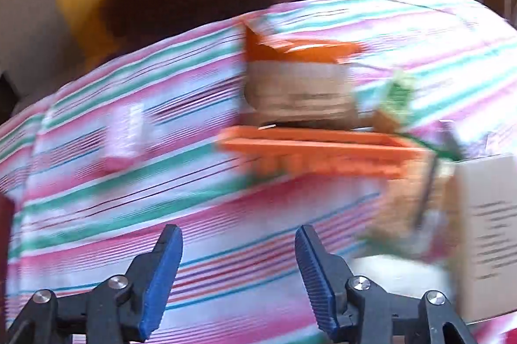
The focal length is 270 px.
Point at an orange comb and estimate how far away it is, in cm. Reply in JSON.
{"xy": [291, 150], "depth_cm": 17.6}
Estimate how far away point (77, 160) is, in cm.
26.8
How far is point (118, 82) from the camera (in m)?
0.327
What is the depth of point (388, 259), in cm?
13.1
